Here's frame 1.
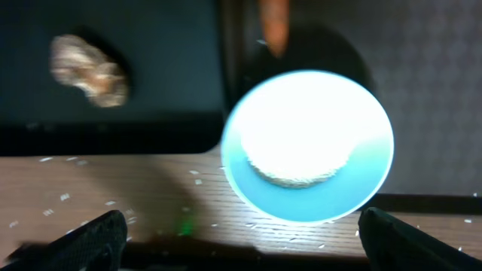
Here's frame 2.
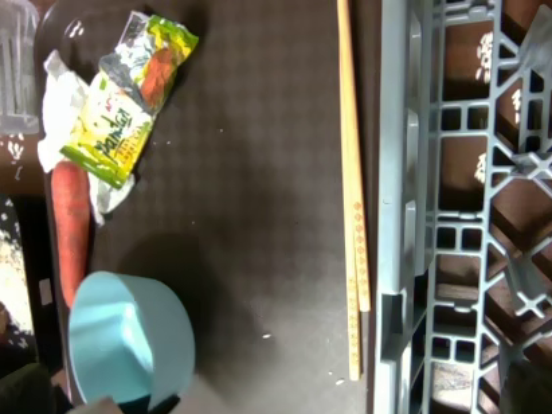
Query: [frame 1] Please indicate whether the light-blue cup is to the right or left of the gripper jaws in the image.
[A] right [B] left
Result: [A] right
